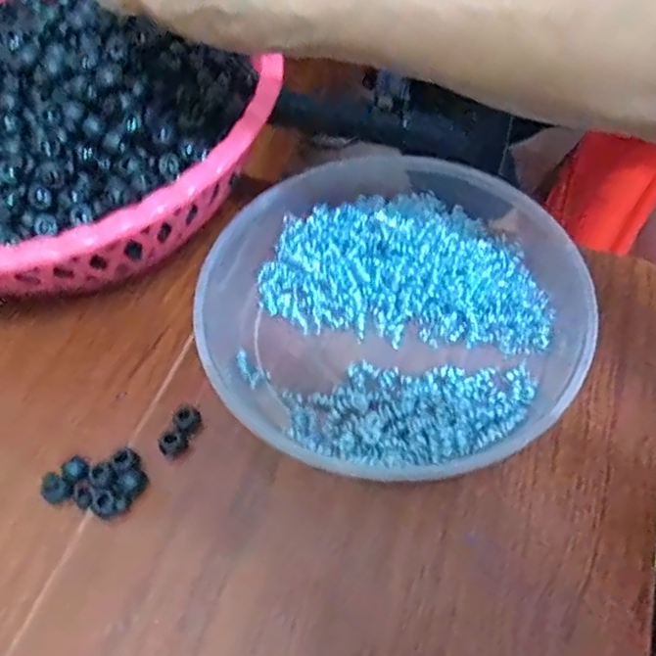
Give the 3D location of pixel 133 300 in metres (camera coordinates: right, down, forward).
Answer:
(-0.131, -0.019, 0.417)

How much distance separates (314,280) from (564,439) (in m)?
0.178

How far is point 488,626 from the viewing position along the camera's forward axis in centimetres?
30.0

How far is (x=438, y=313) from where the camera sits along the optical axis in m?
0.383

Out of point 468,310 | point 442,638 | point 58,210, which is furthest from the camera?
point 468,310

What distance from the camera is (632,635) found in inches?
11.41

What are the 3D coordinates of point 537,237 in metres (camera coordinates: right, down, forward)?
(0.132, -0.057, 0.390)

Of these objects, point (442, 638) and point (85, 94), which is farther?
point (85, 94)

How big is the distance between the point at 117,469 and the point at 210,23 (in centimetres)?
23.2

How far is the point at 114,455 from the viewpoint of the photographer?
1.132 feet

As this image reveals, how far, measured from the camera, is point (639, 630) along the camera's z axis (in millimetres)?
291

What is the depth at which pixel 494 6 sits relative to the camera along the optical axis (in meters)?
0.240

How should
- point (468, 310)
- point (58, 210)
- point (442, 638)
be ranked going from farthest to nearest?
point (468, 310)
point (58, 210)
point (442, 638)

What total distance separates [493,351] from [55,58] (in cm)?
31.4

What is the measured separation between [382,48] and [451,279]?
158 mm

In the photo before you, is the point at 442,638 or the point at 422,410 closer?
the point at 442,638

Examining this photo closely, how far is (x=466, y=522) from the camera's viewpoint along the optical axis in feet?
1.063

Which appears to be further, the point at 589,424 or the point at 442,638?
the point at 589,424

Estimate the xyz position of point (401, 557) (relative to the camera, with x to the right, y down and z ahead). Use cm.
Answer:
(3.8, 11.8, 31.8)

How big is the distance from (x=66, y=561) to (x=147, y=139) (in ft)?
0.779

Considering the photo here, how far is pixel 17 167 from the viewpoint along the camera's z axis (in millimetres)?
348

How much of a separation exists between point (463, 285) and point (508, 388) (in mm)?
70

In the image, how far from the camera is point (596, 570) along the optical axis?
0.308 metres
